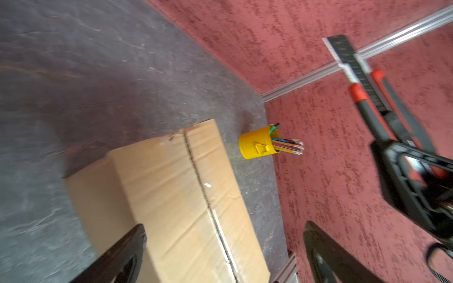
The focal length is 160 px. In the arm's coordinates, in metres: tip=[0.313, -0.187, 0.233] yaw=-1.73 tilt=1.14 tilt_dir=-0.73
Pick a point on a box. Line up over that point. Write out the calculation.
Box: pixel (171, 196)
Going straight down, the gripper lands at: (164, 227)
Error right in the image ≈ 0.003 m
Error up in the image ≈ 0.023 m
Image right, in the arm's axes = (cos(yaw), sin(yaw)) = (cos(-1.73), sin(-1.73)) = (-0.159, -0.987)
Image up, in the arm's axes = (-sin(yaw), cos(yaw)) = (0.987, -0.159)
Move = error right × image right + error up × image up = 0.003 × (-0.159, -0.987) + 0.023 × (0.987, -0.159) = (0.022, -0.007) m
Target = tip + move = (0.313, -0.187) + (0.022, -0.007) = (0.335, -0.194) m
Length of the move = √(0.022² + (-0.007)²) = 0.023 m
Lined up to begin with (within 0.02 m)? 0.023 ≥ 0.02, so no
